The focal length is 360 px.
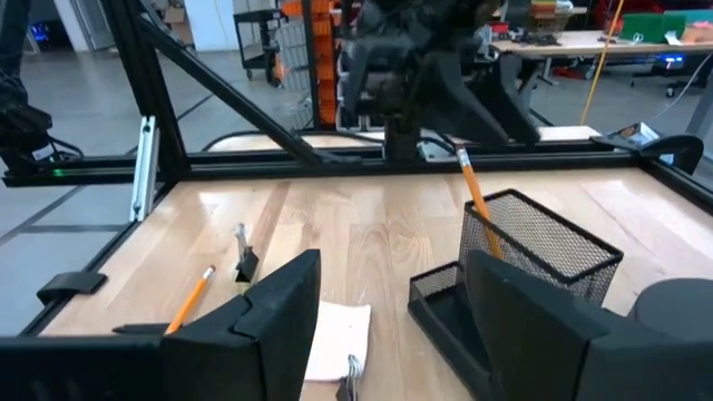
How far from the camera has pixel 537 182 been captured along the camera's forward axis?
0.52 metres

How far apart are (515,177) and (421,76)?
340 millimetres

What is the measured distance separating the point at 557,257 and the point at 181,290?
34.8cm

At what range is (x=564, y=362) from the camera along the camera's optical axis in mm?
63

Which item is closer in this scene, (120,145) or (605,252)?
(605,252)

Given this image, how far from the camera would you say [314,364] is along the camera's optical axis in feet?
0.94

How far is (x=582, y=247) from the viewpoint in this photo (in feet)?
0.84

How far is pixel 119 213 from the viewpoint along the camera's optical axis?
82.86 inches

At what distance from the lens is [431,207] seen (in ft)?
1.57

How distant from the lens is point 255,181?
1.848 feet

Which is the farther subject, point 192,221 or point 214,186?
point 214,186

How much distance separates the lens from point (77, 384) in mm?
36

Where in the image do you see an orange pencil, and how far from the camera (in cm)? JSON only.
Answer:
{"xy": [477, 199], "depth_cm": 29.3}

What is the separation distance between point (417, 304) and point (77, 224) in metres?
2.37

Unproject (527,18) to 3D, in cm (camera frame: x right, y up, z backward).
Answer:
(107.1, 115.7, -225.2)

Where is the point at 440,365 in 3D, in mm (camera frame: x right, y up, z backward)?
(65, -129, -283)

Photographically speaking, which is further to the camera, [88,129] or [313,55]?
[88,129]

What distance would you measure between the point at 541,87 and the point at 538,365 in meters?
4.24
